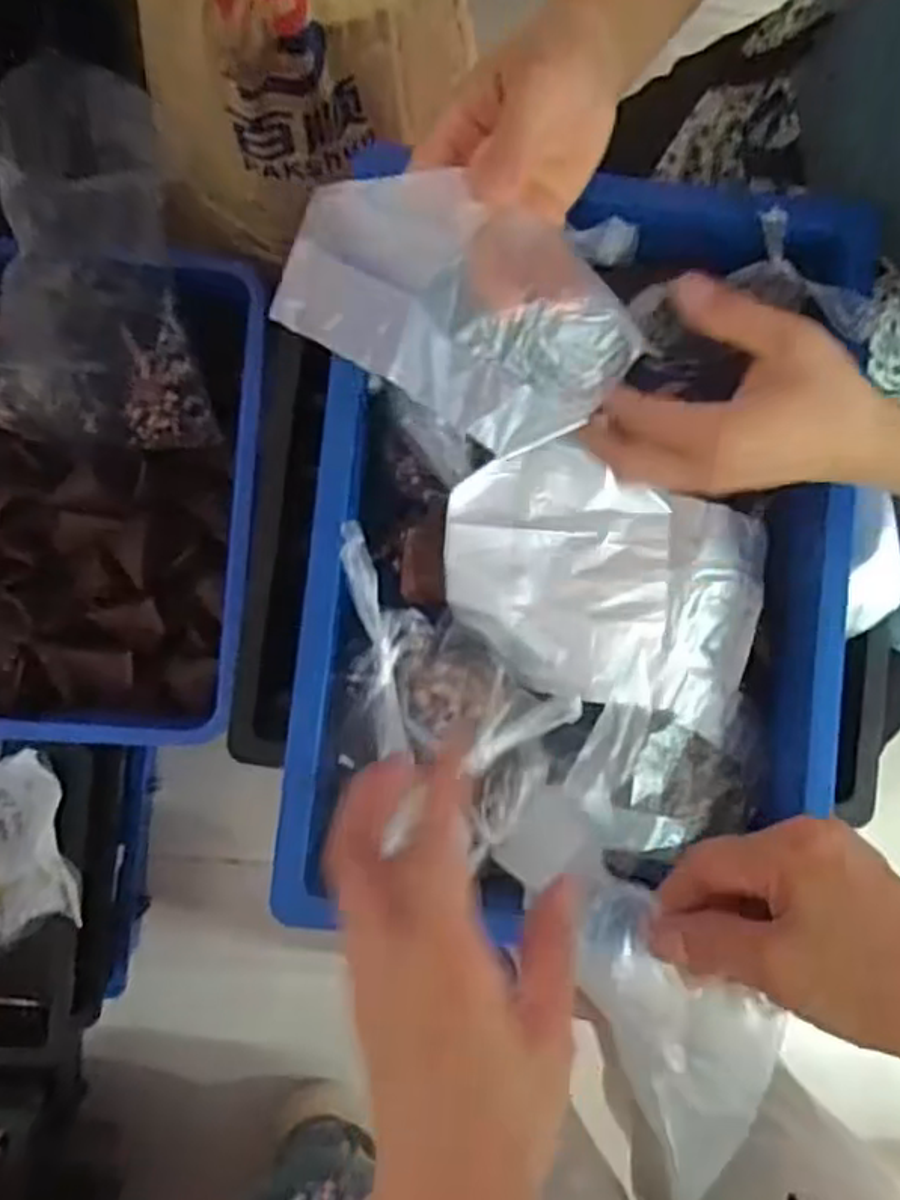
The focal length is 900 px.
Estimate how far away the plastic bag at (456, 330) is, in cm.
38.4
